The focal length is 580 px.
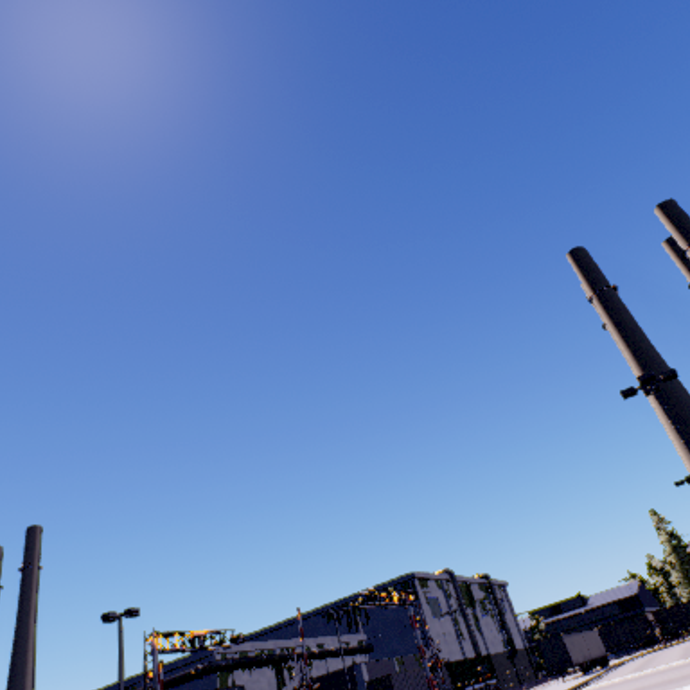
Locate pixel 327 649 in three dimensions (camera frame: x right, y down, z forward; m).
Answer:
(-2.30, 35.98, 76.19)

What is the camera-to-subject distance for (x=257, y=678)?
217ft

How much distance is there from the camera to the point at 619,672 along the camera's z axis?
52.3 metres

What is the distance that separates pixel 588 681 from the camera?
49.0m

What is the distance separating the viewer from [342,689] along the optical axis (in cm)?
6881

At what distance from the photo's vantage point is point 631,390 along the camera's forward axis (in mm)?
25872

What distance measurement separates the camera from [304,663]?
35.0 metres

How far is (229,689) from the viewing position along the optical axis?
22.3 meters

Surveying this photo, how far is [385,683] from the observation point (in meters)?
54.5

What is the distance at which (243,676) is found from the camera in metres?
64.6

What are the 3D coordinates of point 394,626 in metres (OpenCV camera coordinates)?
(6.50, 36.91, 84.59)

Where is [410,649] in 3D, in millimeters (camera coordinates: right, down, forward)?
(8441, 38872, 82576)
